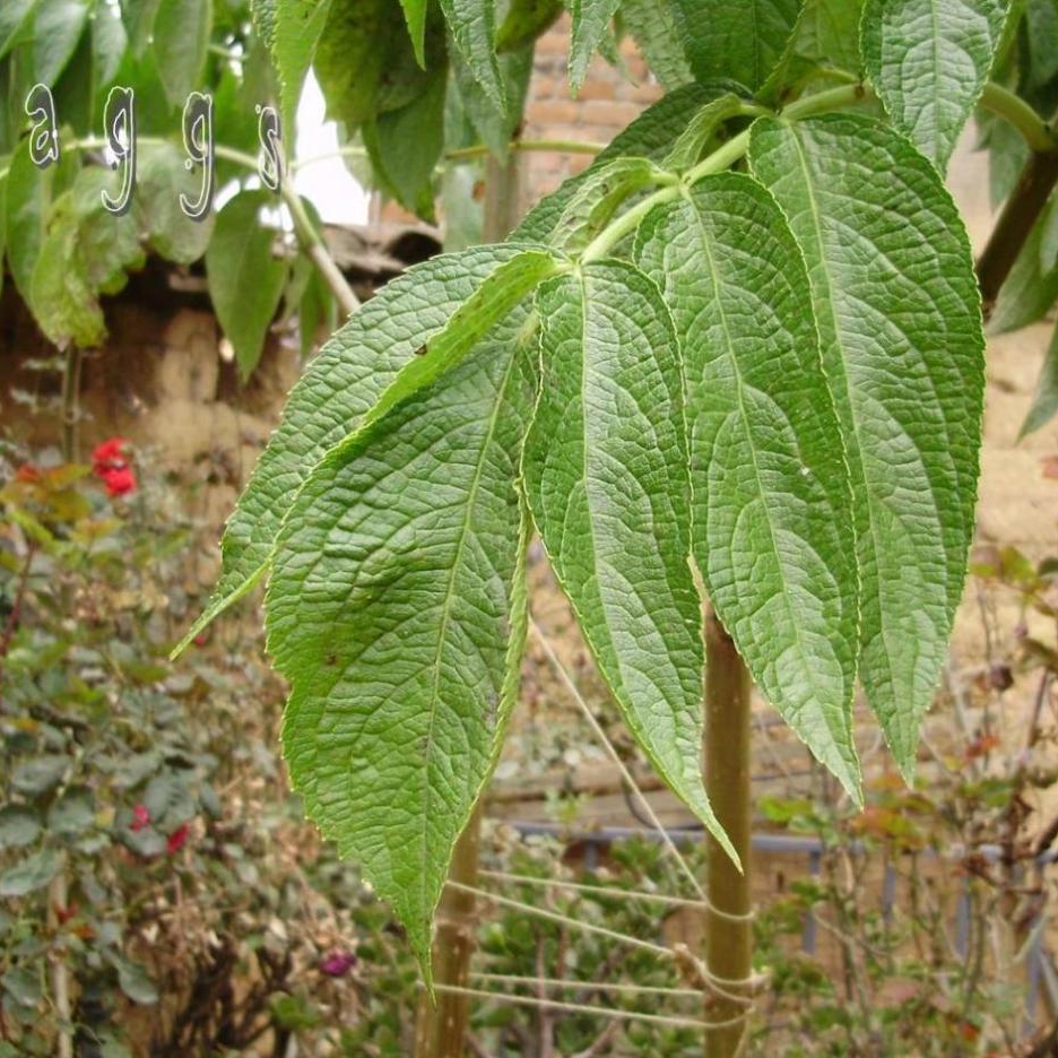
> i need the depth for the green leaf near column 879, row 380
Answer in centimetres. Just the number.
55.4
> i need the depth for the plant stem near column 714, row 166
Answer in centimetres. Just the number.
58.3
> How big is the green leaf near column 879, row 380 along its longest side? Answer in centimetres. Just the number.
16.5
